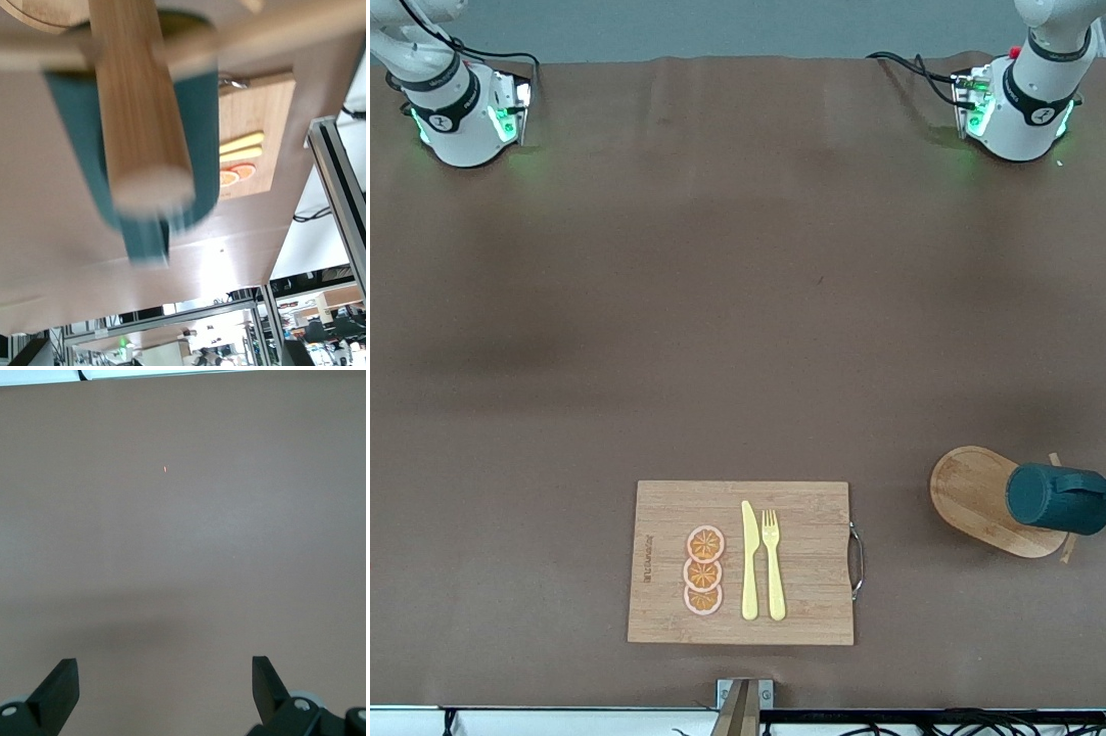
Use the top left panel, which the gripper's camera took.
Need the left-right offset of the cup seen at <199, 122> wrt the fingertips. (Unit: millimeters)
13 mm right, approximately.
